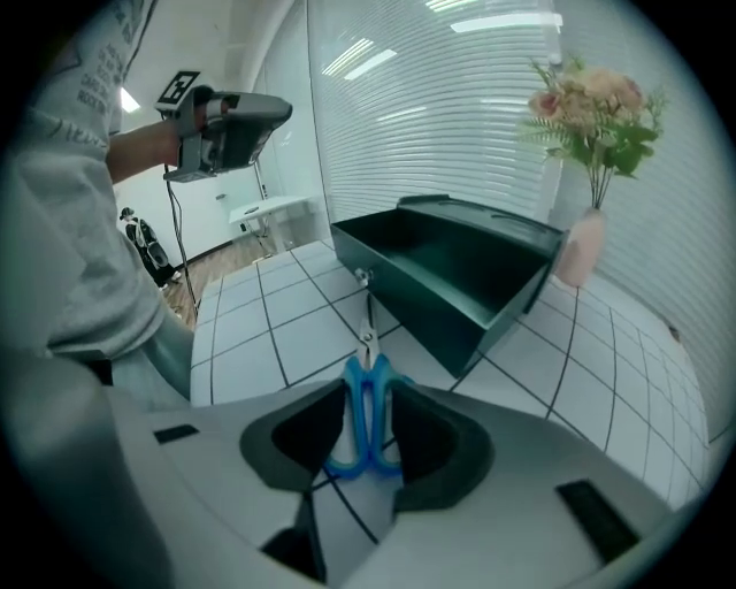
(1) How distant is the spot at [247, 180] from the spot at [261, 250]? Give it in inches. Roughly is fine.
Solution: 65
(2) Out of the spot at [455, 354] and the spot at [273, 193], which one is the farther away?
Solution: spot at [273, 193]
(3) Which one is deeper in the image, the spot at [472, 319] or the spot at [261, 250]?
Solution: spot at [261, 250]
